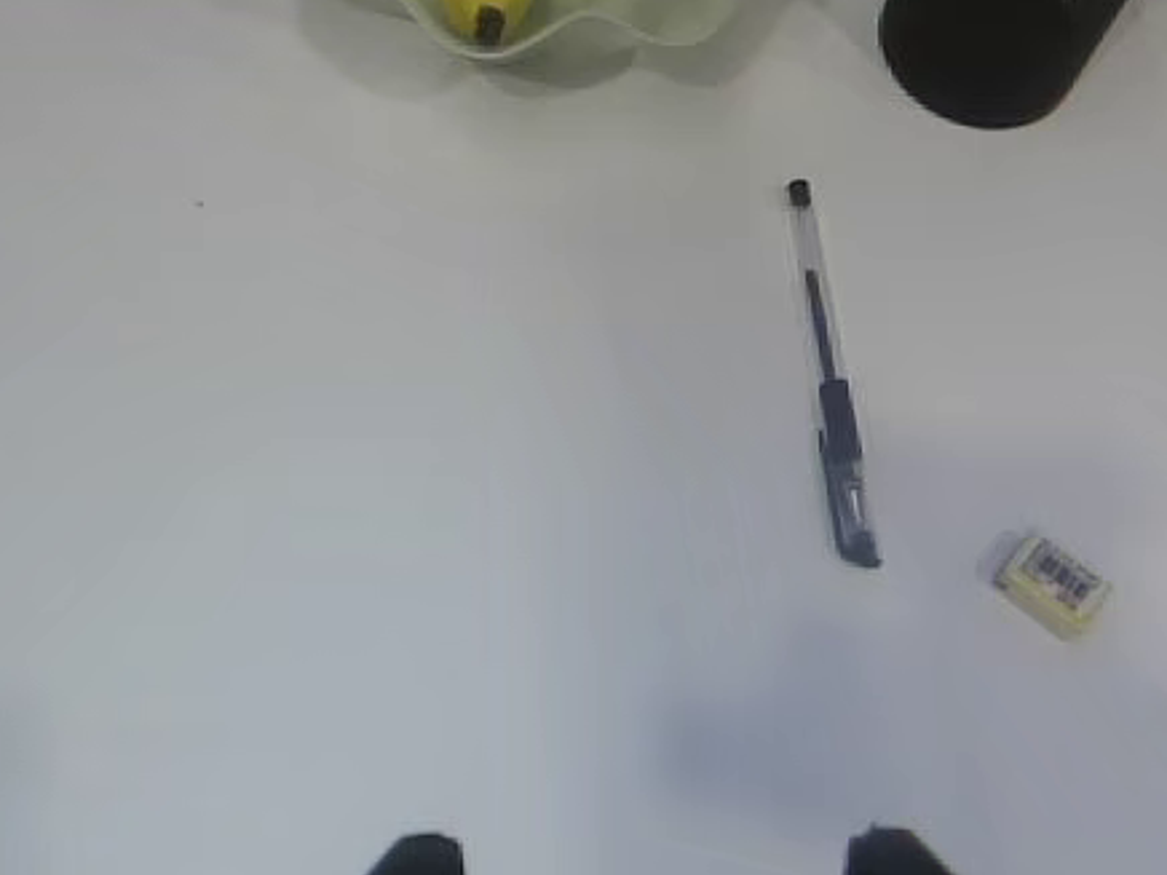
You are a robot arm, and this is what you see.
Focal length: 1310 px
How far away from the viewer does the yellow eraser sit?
42.6 cm
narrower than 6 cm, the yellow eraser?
yes
